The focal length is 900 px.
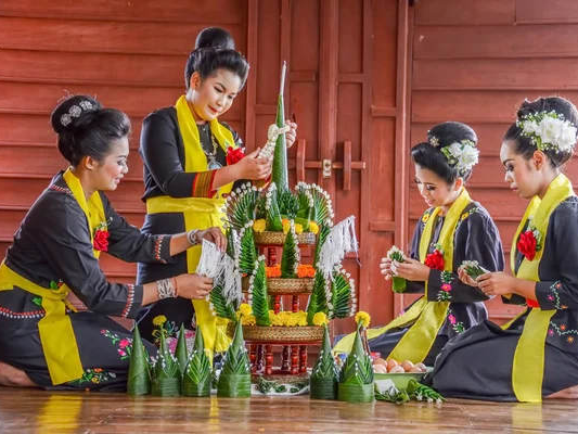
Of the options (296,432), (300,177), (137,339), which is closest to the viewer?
(296,432)

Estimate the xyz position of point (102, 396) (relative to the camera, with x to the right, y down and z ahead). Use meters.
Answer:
(-0.70, 0.68, 3.39)

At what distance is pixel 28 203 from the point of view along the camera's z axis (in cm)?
568

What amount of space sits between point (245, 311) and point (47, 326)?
2.57 feet

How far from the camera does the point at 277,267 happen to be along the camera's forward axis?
3.55 metres

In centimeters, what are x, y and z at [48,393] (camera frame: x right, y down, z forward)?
(-93, 68, 346)

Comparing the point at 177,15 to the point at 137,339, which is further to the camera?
the point at 177,15

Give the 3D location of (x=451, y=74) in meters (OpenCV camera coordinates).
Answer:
(1.03, -0.90, 5.66)

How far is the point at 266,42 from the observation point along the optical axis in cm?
566

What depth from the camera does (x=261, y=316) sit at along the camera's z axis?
3491 millimetres

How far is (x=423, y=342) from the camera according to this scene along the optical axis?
13.5ft

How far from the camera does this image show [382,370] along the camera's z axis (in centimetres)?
373

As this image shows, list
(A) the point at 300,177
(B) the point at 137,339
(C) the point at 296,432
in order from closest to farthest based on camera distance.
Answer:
(C) the point at 296,432 → (B) the point at 137,339 → (A) the point at 300,177

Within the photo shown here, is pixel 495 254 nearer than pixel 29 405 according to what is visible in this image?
No

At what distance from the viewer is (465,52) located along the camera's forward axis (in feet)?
18.5

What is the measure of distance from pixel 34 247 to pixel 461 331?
74.7 inches

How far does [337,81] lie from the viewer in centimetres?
565

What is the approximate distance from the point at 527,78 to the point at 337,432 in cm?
354

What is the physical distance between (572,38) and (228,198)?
297cm

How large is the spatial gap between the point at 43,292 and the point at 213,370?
74 cm

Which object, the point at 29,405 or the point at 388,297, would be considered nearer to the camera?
the point at 29,405

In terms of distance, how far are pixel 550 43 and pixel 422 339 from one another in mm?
2434

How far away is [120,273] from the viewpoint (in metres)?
5.67
